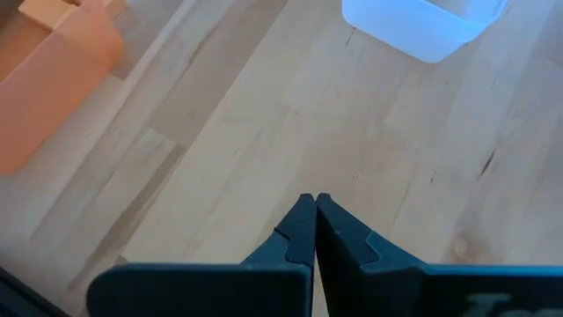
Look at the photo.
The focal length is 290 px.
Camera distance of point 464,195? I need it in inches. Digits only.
9.9

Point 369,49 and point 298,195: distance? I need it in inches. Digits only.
6.4

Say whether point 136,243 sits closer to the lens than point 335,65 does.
Yes

